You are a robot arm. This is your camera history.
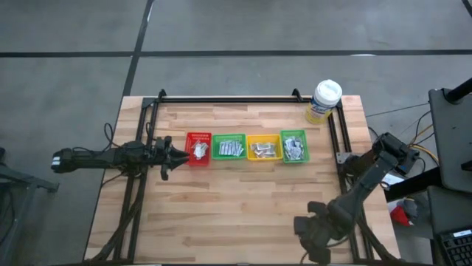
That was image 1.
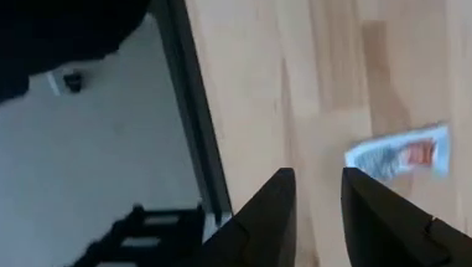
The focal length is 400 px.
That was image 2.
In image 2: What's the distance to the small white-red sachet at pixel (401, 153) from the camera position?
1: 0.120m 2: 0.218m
2
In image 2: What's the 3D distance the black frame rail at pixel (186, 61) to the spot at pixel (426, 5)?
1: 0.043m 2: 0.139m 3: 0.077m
2
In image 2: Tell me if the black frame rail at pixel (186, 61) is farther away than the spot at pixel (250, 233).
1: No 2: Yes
2
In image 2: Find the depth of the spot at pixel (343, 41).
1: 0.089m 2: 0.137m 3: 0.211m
3
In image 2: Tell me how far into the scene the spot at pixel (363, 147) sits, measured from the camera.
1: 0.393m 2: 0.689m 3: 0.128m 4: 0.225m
4
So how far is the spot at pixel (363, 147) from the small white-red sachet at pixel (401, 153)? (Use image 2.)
0.022m.
